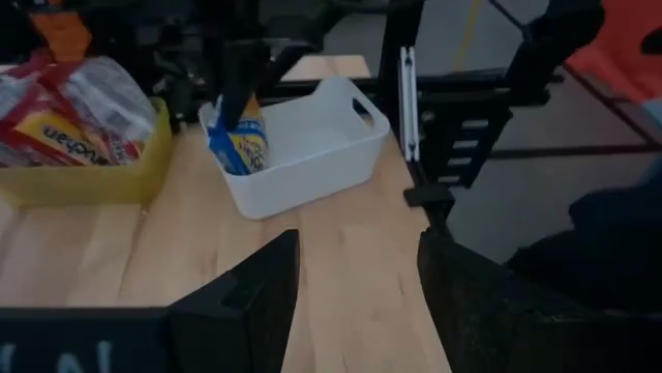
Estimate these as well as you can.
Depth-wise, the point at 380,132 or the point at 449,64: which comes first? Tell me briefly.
The point at 380,132.
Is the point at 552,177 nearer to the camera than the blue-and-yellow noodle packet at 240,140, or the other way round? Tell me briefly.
That's the blue-and-yellow noodle packet at 240,140.
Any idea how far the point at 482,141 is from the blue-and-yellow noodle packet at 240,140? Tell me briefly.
Somewhere around 447 millimetres.
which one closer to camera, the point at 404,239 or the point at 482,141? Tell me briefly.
the point at 404,239
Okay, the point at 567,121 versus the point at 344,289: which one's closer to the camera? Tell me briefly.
The point at 344,289 sits closer.
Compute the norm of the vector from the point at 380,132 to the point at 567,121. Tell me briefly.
I get 2198 millimetres.
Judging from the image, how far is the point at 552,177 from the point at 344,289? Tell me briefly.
About 1787 millimetres apart.
